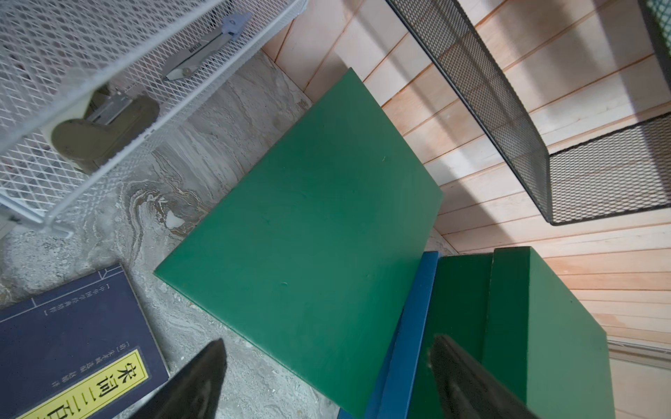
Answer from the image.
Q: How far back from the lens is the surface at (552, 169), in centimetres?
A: 29.4cm
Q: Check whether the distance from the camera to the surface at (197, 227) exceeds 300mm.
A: No
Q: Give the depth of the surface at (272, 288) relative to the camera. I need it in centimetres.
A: 22.2cm
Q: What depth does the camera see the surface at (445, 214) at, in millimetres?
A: 551mm
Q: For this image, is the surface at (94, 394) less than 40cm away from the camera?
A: Yes
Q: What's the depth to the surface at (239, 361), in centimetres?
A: 30.5cm
